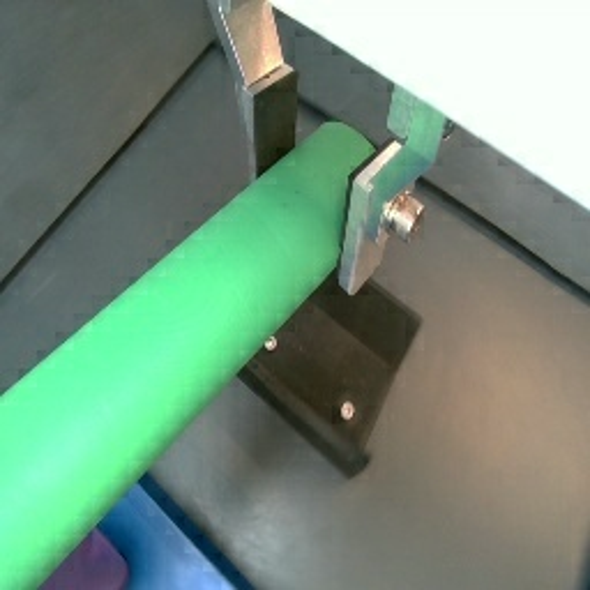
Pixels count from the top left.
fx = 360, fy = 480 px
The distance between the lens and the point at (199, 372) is 4.8 inches.
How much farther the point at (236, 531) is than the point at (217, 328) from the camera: 5.8 inches.
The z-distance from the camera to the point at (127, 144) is 15.4 inches.
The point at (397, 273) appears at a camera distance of 13.3 inches.
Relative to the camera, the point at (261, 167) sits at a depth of 6.4 inches.
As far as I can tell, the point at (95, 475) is 4.2 inches from the camera.
